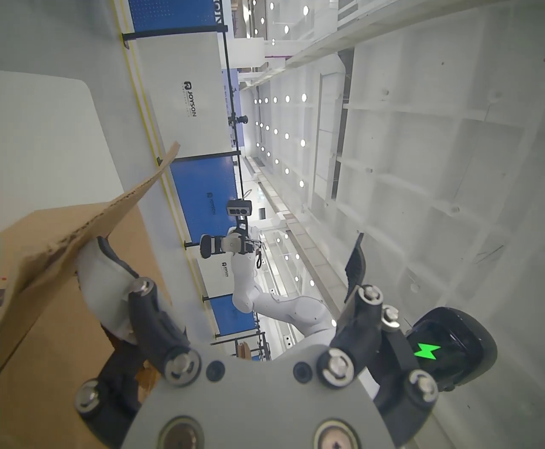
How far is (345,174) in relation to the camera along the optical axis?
518.0cm

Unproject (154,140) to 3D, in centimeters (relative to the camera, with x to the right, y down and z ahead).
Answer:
(-141.2, -116.8, 266.2)

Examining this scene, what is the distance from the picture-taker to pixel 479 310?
2.894m

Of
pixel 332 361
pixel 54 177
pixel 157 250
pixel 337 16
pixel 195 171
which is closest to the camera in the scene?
pixel 332 361

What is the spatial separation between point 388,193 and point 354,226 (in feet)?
4.334

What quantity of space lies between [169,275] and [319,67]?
5837 millimetres

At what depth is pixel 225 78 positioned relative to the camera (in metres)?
2.474

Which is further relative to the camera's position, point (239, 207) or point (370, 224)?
point (370, 224)

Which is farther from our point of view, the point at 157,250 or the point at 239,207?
the point at 157,250

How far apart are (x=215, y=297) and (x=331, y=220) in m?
4.011

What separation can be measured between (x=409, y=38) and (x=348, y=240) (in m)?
4.356

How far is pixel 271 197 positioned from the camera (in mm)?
7109

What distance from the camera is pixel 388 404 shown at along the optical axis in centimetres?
6.4

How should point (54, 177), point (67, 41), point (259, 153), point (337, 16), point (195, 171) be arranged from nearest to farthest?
point (54, 177) < point (67, 41) < point (195, 171) < point (337, 16) < point (259, 153)

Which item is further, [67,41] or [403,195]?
[403,195]

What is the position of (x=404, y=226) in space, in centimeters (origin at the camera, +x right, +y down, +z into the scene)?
(298.3, -3.6, 412.4)

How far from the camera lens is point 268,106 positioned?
21.567ft

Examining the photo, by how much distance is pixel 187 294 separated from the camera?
3.301 meters

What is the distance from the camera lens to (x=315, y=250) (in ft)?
21.710

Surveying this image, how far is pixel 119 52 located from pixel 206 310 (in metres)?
4.268

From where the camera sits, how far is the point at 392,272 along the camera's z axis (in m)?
4.402

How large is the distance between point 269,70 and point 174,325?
274.10 inches

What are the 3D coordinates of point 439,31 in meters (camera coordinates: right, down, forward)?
(2.725, -2.998, 2.704)
